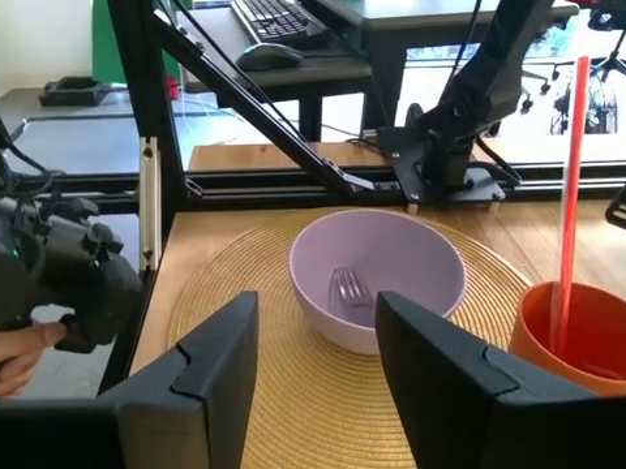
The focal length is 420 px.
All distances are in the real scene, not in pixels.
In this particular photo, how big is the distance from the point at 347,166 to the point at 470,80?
0.697 ft

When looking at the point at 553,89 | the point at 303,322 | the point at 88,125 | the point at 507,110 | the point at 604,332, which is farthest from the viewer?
the point at 553,89

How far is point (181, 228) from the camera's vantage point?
51.2cm

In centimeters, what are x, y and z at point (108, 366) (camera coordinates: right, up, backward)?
(-18.1, -11.7, -35.9)

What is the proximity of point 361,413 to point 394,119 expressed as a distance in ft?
2.31

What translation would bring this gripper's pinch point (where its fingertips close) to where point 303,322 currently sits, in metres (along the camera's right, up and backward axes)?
(-0.013, -0.065, -0.293)

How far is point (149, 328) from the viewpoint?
39.3 centimetres

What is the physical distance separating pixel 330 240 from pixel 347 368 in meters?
0.12

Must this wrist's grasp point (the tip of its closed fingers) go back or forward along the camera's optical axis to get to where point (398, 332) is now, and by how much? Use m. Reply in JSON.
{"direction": "back", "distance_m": 0.019}

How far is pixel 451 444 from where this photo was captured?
0.07 m

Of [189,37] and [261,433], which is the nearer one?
[261,433]

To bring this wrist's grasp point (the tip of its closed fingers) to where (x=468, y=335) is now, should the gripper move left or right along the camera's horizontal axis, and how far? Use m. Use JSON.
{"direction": "right", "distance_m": 0.026}

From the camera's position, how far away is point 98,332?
27.8 cm

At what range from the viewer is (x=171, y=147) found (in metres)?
0.48

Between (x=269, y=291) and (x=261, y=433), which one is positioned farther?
(x=269, y=291)

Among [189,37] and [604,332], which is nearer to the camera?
[604,332]

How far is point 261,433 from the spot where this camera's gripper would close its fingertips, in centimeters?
25.0

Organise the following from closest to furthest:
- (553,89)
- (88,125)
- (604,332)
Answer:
(604,332) → (88,125) → (553,89)

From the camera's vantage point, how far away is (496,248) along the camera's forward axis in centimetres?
50.2

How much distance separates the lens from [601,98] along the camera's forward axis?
108.26 inches

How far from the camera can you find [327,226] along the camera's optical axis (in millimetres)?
408

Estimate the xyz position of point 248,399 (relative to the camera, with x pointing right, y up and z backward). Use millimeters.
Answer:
(-14, -35, -89)

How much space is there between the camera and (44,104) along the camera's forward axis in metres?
2.85

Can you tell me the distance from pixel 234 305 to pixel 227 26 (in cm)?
104.9

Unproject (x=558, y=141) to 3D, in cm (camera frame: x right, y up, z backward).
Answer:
(38.4, 14.6, -68.6)

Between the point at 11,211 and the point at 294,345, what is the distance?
24.6 centimetres

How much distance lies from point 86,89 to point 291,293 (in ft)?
10.33
